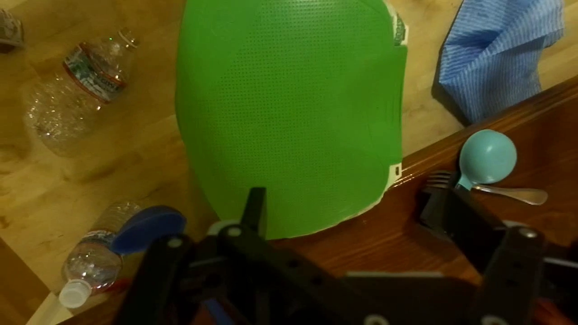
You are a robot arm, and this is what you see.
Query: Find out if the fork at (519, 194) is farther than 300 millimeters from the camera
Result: yes
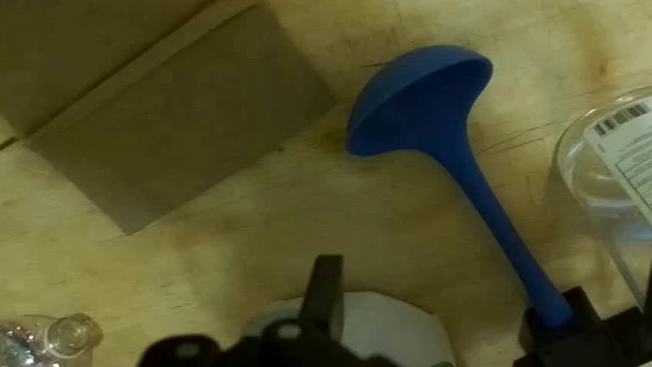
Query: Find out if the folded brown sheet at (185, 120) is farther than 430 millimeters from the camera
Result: no
